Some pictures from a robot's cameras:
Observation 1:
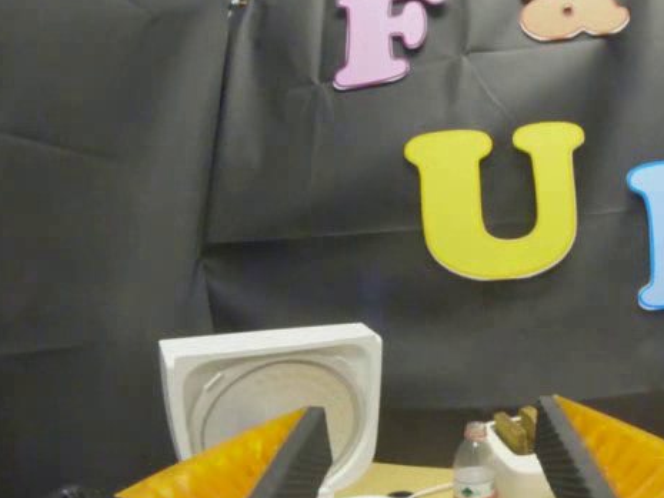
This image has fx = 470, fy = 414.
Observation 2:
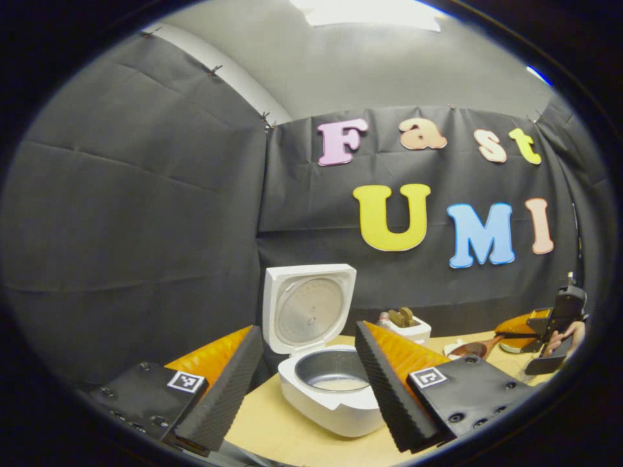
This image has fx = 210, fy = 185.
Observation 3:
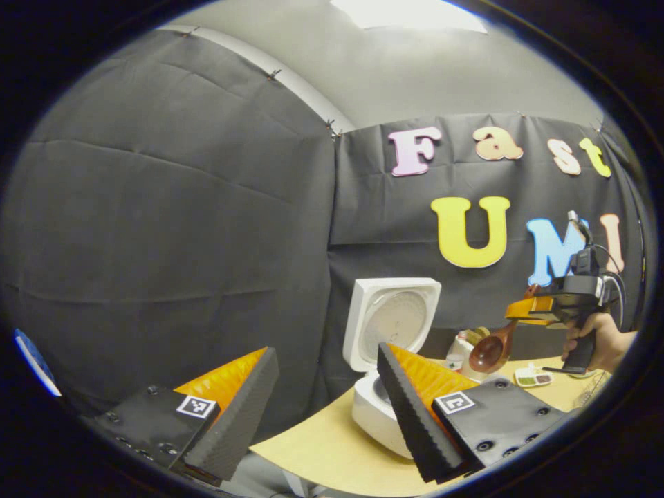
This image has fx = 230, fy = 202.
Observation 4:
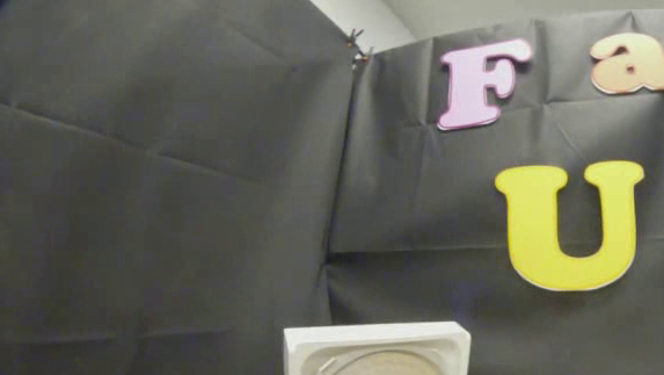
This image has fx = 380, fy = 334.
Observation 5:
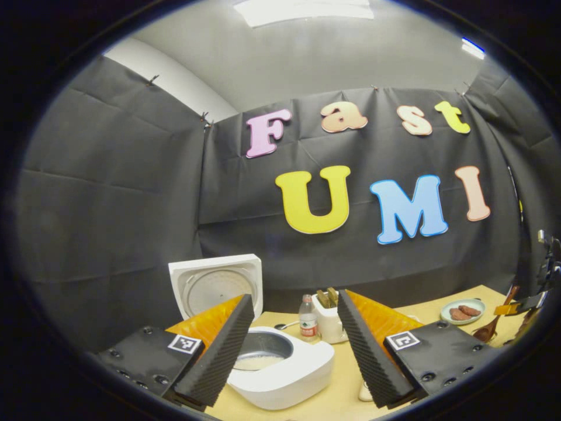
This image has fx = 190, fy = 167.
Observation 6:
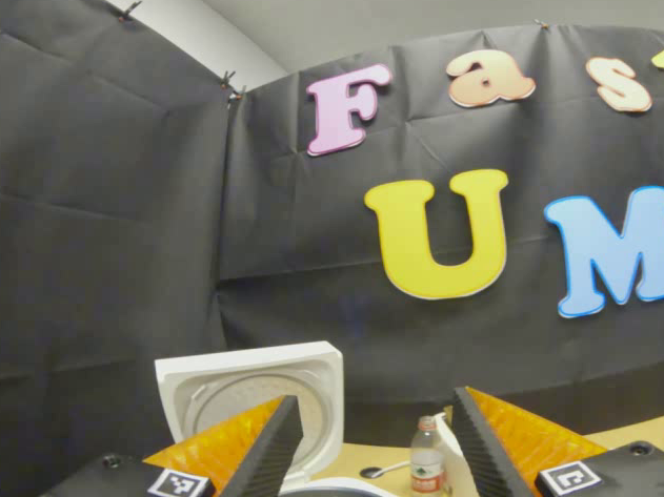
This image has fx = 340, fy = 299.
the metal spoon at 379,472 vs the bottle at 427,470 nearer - the bottle
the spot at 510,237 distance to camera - 709 millimeters
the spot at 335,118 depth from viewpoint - 1031 millimeters
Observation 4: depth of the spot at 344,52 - 1422 millimeters
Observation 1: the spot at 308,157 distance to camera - 1053 millimeters
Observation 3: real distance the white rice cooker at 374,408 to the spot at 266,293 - 589 millimeters
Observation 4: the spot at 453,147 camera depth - 1014 millimeters
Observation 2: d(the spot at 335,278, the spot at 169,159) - 730 millimeters
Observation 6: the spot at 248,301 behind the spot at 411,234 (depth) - 182 millimeters
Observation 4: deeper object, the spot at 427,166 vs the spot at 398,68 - the spot at 398,68
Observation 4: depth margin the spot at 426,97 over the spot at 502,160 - 280 millimeters
